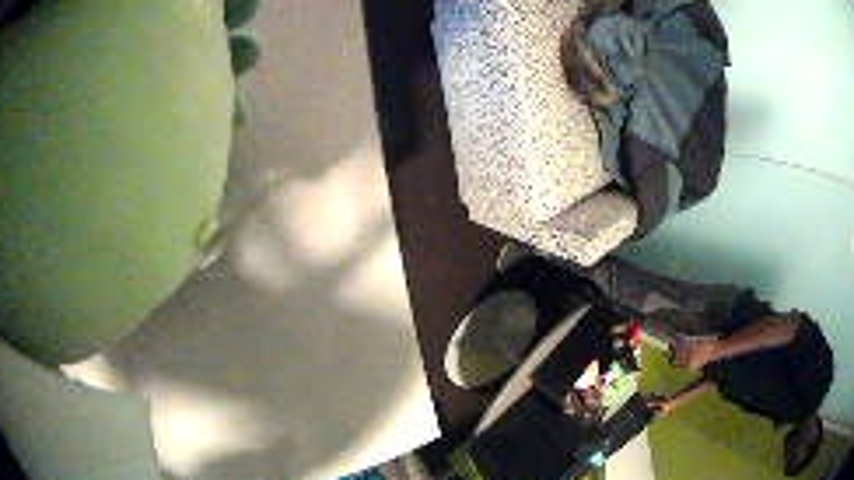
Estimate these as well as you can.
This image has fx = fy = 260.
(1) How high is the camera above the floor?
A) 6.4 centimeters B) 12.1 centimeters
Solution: B
